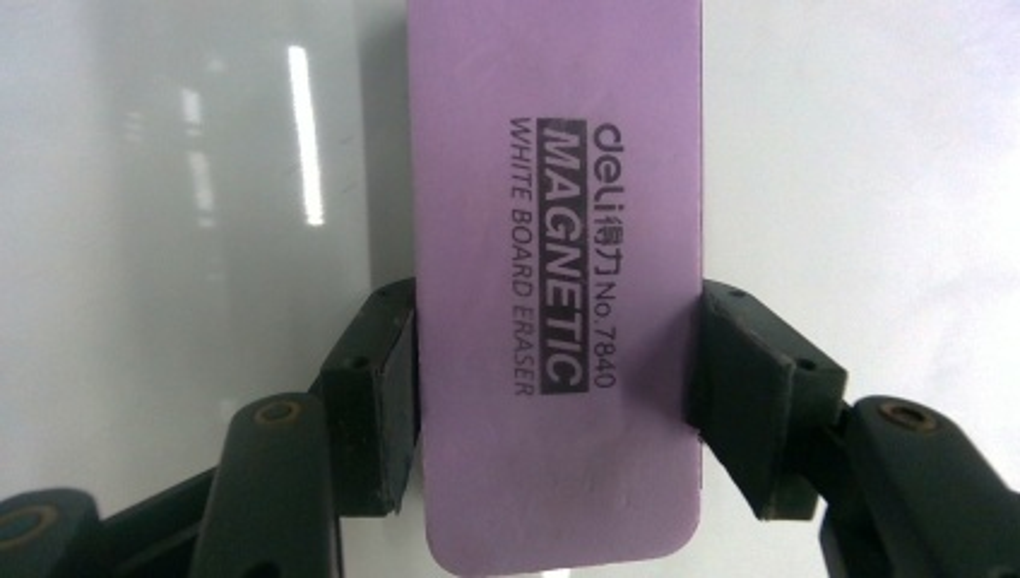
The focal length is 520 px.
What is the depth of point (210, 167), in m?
0.132
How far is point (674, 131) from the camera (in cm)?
9.1
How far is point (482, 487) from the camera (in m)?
0.092
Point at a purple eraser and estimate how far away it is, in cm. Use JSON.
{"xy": [556, 80], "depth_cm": 8.8}
